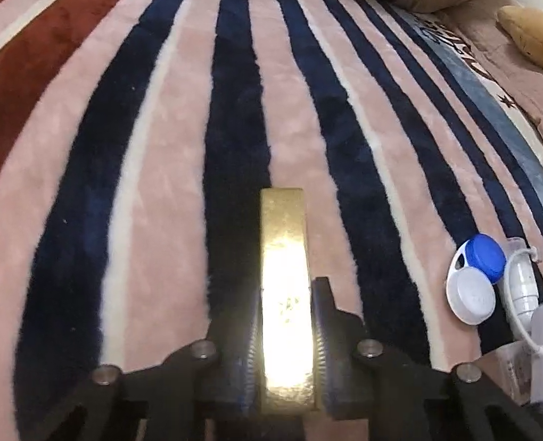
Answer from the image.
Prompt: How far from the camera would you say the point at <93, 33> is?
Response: around 19.3cm

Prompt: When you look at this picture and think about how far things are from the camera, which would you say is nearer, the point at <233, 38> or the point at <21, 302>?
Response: the point at <21, 302>

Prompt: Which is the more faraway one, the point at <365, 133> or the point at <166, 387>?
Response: the point at <365, 133>

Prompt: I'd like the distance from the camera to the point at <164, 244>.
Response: around 12.3cm

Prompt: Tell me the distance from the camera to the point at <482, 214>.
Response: around 19.3cm

